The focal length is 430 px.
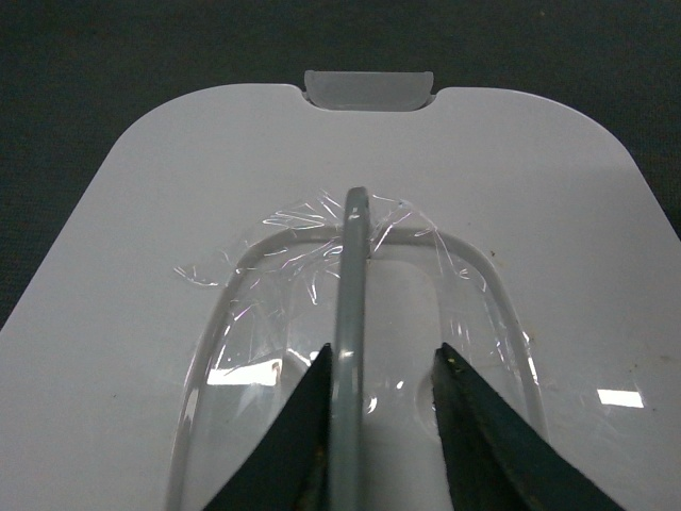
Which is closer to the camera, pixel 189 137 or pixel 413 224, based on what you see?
pixel 413 224

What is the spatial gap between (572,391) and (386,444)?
5.1cm

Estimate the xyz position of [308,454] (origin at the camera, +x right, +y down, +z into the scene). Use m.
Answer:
(-0.006, 0.029, 0.065)

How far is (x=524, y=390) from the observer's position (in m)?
0.111

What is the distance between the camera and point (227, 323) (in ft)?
0.416

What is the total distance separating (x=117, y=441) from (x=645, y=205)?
18.3 cm

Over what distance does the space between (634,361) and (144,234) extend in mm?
157

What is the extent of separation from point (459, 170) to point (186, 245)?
0.104 metres

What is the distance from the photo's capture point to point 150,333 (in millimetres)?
126

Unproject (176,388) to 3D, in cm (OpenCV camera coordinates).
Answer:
(-4.7, 3.3, 11.5)

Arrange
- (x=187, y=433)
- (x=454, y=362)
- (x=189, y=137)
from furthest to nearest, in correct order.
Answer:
(x=189, y=137) > (x=187, y=433) > (x=454, y=362)

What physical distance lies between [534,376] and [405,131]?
0.366 ft

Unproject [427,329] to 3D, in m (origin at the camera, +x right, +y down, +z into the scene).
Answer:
(0.022, 0.018, 0.123)

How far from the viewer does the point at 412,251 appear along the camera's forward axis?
141 millimetres

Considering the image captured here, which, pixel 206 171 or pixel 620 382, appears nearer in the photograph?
pixel 620 382

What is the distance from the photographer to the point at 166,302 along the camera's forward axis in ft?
0.431

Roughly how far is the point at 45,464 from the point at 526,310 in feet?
0.438

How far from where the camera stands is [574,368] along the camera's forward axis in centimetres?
11.5

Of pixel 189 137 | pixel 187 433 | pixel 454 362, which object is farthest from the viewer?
pixel 189 137

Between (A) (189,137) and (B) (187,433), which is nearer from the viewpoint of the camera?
(B) (187,433)

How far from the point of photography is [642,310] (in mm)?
125

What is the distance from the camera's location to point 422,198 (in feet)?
0.514

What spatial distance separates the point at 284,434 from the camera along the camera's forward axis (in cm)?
6.8
